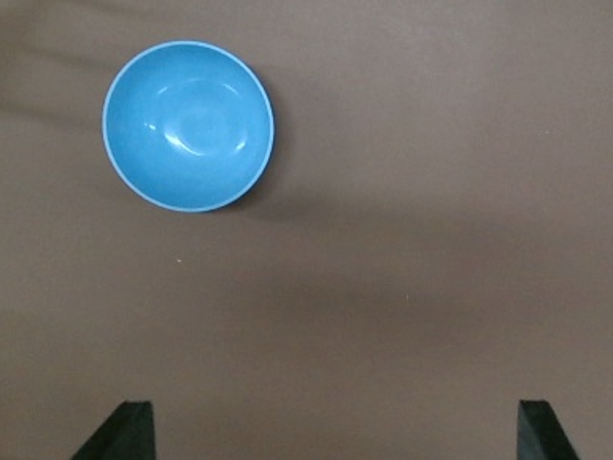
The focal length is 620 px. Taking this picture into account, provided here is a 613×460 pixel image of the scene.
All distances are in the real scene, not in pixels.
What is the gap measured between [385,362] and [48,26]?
1.377 ft

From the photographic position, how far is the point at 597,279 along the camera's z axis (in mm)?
537

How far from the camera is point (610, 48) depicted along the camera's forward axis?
0.495 metres

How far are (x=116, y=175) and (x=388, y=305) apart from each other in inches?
10.57

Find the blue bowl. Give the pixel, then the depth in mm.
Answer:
(188, 126), 535 mm

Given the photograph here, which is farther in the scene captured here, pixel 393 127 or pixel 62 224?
pixel 62 224

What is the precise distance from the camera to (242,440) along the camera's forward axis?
60.3 centimetres

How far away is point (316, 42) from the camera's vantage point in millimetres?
520

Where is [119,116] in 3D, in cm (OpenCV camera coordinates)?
(-15.0, -9.2, 51.1)

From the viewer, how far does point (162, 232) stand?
57.0cm

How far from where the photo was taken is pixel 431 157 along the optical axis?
531 mm

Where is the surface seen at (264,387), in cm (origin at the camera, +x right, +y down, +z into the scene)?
(-3.7, 14.6, 59.0)

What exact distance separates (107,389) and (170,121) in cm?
26.0

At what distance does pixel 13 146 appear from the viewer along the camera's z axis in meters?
0.567

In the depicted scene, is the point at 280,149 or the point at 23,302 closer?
the point at 280,149

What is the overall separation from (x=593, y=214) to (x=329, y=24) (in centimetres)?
28.8

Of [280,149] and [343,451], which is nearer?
[280,149]

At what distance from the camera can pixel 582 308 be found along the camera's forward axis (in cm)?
54.4
